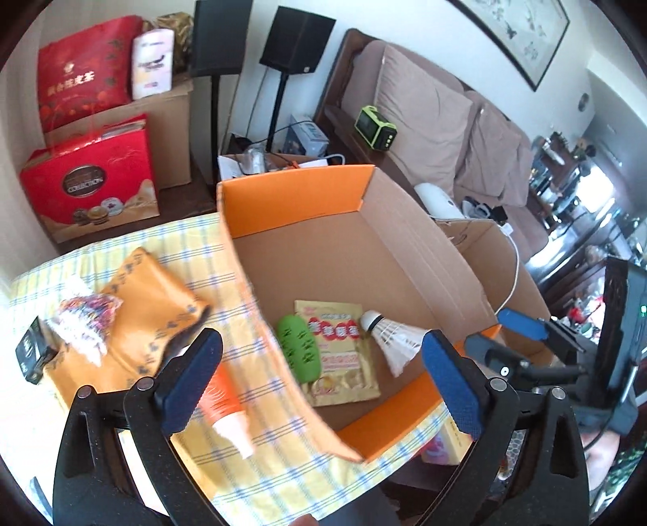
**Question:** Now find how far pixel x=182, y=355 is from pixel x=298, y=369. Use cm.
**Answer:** Just about 16.1 cm.

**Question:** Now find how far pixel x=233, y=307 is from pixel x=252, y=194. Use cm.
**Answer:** Just about 13.4 cm.

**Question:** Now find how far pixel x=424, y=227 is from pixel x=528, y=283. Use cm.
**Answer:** Just about 34.0 cm.

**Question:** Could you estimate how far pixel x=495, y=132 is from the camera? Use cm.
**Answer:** The depth is 99.4 cm.

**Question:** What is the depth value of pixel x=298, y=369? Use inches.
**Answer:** Roughly 8.8 in.

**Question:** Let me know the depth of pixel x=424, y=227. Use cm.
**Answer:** Looks like 33.4 cm.

